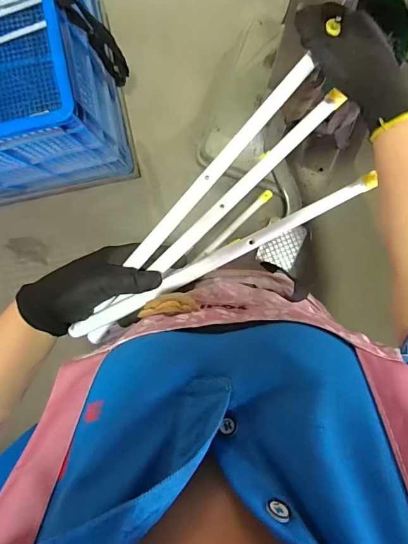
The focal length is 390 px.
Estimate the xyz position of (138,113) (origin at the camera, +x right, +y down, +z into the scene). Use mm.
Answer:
(-249, -606, 1479)

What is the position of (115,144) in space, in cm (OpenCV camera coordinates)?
(-26.4, -38.4, 117.1)

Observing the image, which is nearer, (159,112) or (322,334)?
(322,334)

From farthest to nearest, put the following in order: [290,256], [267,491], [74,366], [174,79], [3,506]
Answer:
[174,79] > [290,256] > [74,366] > [3,506] > [267,491]

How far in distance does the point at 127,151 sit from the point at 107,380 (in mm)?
1212

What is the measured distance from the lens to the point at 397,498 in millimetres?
185

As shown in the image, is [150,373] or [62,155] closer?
[150,373]

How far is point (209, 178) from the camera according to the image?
410 mm

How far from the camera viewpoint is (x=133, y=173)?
1.401m

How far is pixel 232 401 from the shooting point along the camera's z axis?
221 mm

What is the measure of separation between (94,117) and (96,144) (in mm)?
72

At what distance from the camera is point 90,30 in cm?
97.3

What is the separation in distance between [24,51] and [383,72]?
1429mm

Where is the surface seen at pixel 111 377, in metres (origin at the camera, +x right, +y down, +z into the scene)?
(-0.058, 0.066, 0.251)

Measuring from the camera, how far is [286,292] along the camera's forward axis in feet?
1.702

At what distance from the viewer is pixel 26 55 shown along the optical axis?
1385 mm

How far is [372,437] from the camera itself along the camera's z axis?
0.204 metres

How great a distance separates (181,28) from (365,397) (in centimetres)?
152.9

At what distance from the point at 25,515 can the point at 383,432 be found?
0.620ft

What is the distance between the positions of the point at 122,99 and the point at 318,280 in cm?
99.7

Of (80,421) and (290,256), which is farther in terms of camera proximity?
(290,256)

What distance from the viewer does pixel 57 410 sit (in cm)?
25.0

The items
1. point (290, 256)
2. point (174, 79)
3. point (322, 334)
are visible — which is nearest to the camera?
point (322, 334)
